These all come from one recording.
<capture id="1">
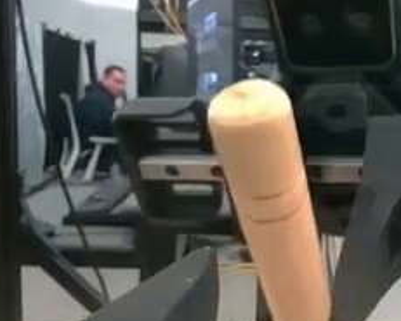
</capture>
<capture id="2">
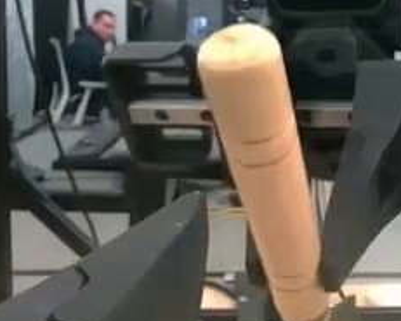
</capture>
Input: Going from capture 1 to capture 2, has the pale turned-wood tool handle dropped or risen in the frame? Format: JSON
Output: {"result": "risen"}
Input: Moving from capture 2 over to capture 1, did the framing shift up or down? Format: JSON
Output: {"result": "up"}
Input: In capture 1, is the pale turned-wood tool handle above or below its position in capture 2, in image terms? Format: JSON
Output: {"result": "below"}
